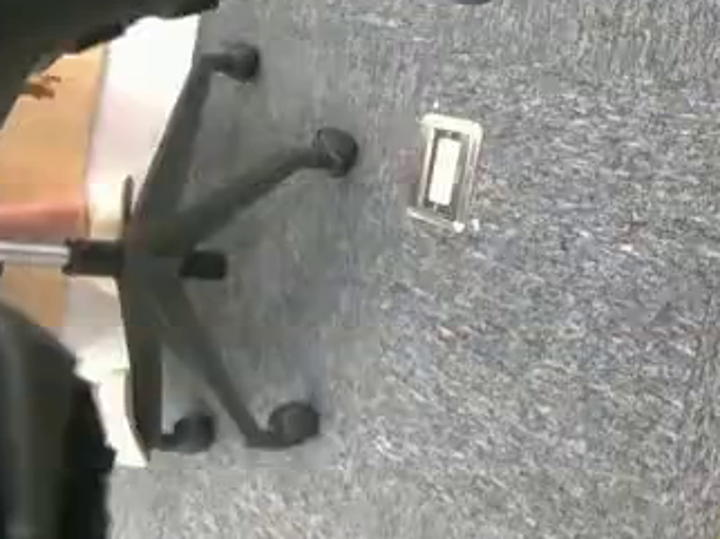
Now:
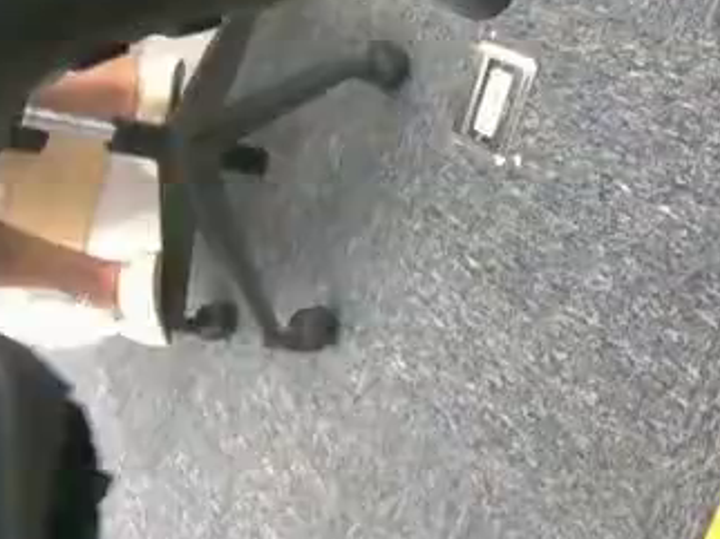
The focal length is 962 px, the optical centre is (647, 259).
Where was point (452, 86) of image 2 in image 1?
[402, 161]
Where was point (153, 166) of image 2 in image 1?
[112, 284]
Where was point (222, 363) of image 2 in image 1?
[205, 475]
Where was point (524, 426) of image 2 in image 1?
[517, 486]
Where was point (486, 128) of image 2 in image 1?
[441, 197]
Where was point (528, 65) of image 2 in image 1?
[474, 130]
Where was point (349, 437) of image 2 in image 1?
[344, 527]
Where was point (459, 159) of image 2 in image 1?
[418, 232]
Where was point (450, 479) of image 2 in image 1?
out of view
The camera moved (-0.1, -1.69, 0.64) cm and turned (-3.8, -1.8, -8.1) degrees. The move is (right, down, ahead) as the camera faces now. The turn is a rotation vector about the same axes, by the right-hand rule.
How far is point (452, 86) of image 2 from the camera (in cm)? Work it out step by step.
Same point in image 1: (402, 161)
Lens distortion: small
Without the rotation = (402, 161) rotated by (3.8, 1.8, 8.1) degrees = (452, 65)
Shift in y = 65 - 86 = -21 px
Pixels from centre = 65 - 259 = -194 px
Depth = (focal length * move down - pixels from centre * move ahead) / shift = (962 * (-1.69) - (-194) * 0.64) / (-21) = (-1625.78 - (-124.16)) / (-21) = -1501.62 / (-21) = 71.5 cm
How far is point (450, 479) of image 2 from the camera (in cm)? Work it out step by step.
Same point in image 1: out of view, so can't triangulate
Depth by eye ≈ 70.5 cm
